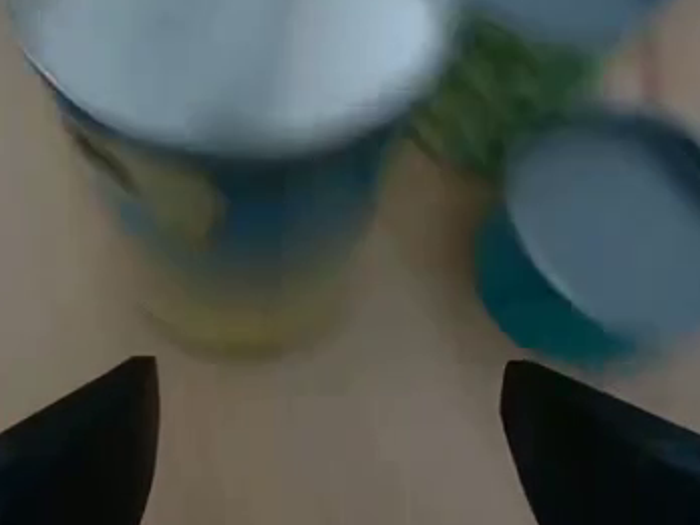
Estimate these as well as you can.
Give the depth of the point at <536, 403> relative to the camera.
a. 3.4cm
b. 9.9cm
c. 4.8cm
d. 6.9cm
b.
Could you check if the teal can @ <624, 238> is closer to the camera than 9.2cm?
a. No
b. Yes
a.
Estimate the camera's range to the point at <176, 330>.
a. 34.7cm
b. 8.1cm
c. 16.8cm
c.
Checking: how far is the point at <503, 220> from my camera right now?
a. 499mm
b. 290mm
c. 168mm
c.
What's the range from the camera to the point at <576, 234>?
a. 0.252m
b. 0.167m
b.
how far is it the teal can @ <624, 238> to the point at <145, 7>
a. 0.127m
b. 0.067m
a.
